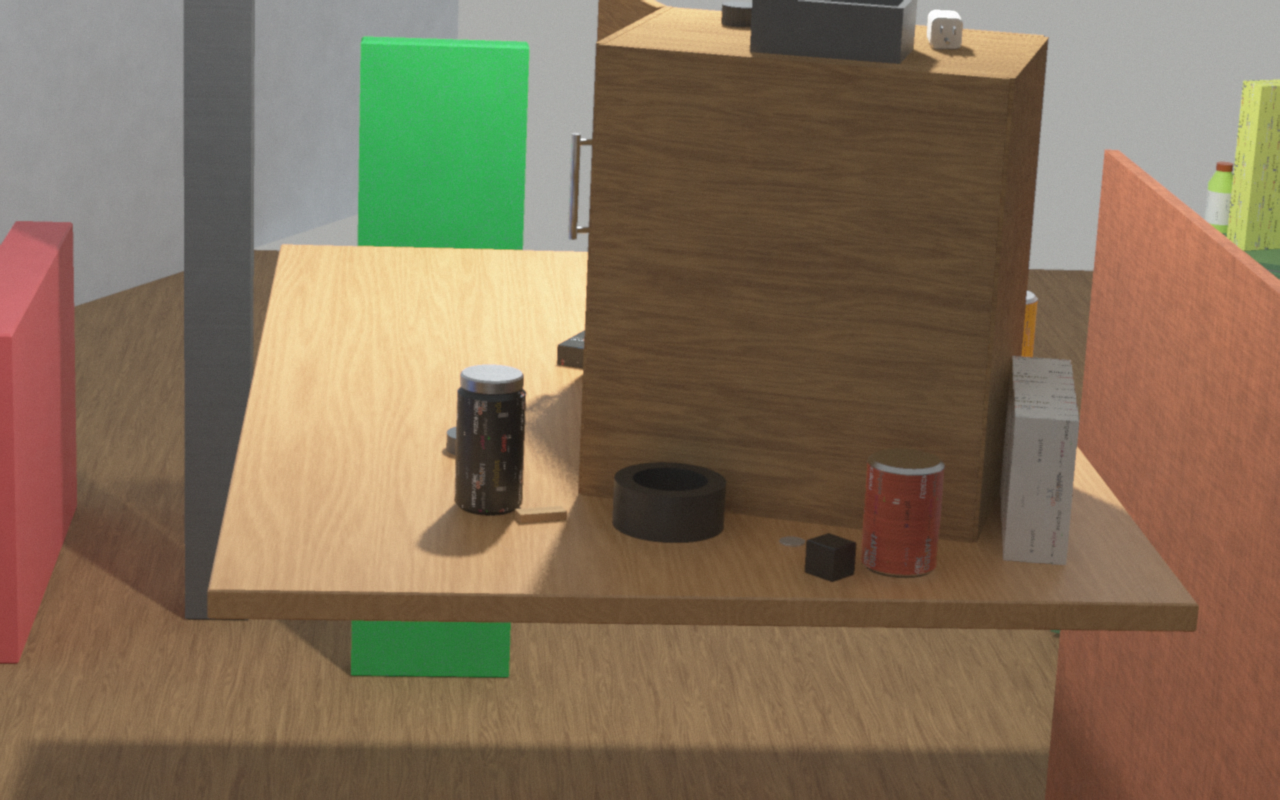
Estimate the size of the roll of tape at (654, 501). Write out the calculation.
True size ≈ 11.0 cm
Edges: (613, 500), (724, 504)
Size in the image = √((724 - 613)² + (504 - 500)²) = 111 px
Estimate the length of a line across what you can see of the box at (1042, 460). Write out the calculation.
True size ≈ 7.0 cm
Edges: (1003, 457), (1074, 463)
Size in the image = √((1074 - 1003)² + (463 - 457)²) = 71 px
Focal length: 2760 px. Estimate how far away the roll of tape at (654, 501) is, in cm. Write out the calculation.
Depth = focal length · true size / size in the image = 2760 · 11.0 / 111 = 273.5 cm
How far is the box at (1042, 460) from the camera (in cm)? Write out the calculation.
Depth = focal length · true size / size in the image = 2760 · 7.0 / 71 = 272.1 cm
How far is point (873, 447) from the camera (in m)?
2.761
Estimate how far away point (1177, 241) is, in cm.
355.4
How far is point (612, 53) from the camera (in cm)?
272.3
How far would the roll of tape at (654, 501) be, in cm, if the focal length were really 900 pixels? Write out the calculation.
Depth = focal length · true size / size in the image = 900 · 11.0 / 111 = 89.2 cm
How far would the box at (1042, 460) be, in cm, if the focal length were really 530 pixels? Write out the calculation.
Depth = focal length · true size / size in the image = 530 · 7.0 / 71 = 52.3 cm
